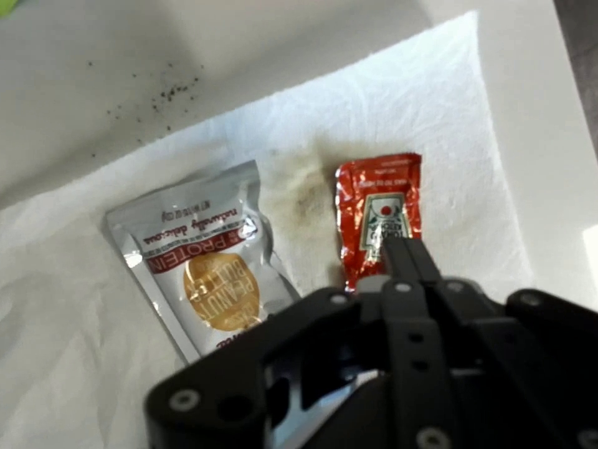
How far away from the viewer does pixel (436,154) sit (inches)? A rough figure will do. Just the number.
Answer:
8
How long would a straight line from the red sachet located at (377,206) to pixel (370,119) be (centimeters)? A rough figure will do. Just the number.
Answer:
4
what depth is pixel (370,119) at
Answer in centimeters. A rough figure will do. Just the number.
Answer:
20
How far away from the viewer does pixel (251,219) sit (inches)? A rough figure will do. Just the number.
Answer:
8
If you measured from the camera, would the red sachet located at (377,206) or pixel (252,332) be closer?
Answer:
pixel (252,332)
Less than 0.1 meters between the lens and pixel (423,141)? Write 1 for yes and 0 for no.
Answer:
0
